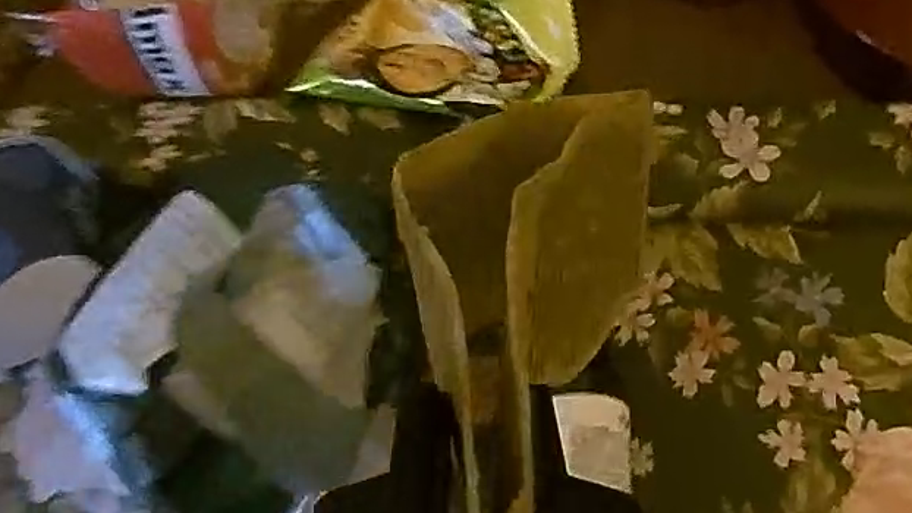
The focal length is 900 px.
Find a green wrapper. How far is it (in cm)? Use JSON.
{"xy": [430, 46], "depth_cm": 30.2}
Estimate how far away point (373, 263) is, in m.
0.219
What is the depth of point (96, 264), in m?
0.266
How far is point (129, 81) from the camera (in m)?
0.310
